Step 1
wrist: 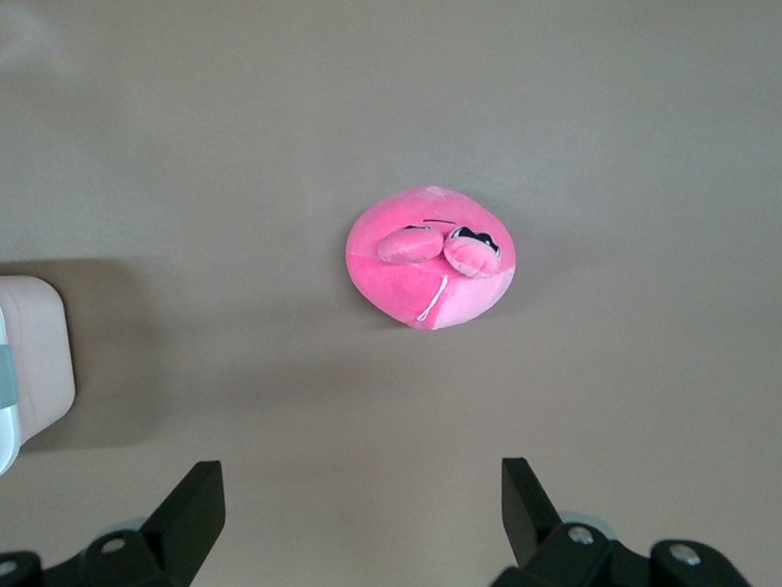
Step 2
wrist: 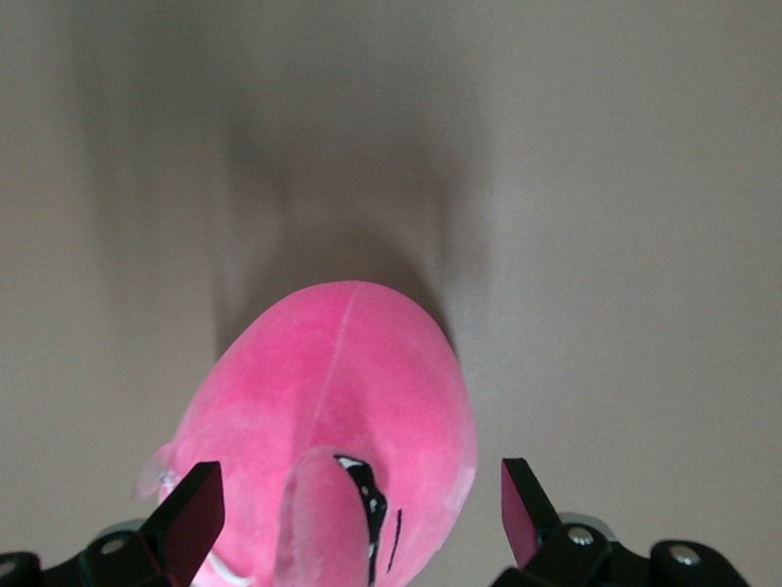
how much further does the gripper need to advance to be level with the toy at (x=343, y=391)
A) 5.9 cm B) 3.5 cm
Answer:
B
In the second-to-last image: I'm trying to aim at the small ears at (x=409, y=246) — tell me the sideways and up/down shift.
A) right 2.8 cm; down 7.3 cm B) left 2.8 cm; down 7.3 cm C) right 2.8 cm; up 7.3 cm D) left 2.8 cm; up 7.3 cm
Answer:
C
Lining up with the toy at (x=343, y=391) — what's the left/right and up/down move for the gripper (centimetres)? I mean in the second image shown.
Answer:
left 1.0 cm; up 1.6 cm
